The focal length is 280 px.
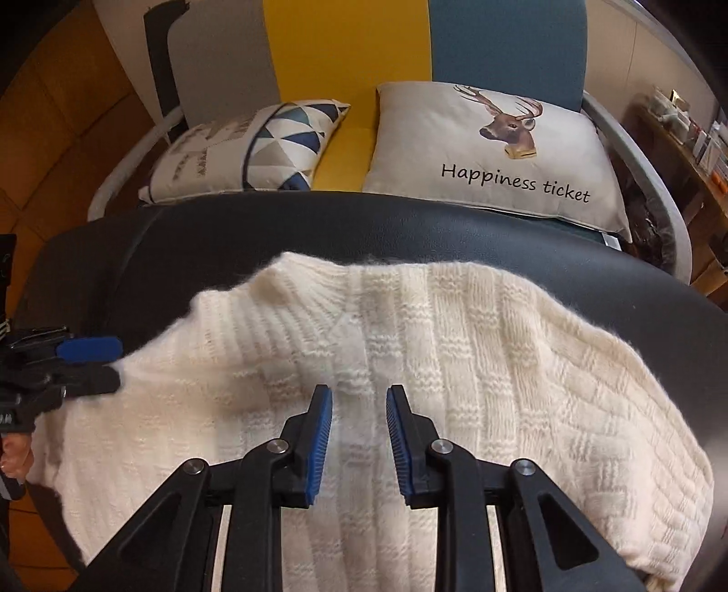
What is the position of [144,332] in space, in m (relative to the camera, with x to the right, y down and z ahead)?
(-0.188, 0.016, 0.199)

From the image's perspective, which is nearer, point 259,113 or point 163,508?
point 163,508

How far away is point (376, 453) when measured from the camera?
124 mm

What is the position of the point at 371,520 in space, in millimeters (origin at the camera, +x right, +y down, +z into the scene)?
(8, 98, 107)

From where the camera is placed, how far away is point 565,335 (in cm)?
13.9

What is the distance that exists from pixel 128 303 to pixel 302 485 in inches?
10.76

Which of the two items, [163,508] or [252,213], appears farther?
[252,213]

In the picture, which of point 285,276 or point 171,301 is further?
point 171,301

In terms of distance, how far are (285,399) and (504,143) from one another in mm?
486

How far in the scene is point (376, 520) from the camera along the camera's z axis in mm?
107

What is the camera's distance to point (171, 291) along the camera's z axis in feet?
0.70

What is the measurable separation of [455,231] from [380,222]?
2.27 inches

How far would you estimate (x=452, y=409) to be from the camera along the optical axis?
0.13 m

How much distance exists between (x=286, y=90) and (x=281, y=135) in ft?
0.74

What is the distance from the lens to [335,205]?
8.67 inches

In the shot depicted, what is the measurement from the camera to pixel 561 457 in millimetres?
109

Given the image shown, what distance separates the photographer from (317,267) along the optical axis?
159 mm

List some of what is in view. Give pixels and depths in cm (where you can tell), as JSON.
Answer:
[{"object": "cream knit sweater", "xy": [455, 364], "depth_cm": 13.8}, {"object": "sofa", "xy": [346, 54]}, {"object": "deer pillow", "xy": [492, 150], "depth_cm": 36.1}]
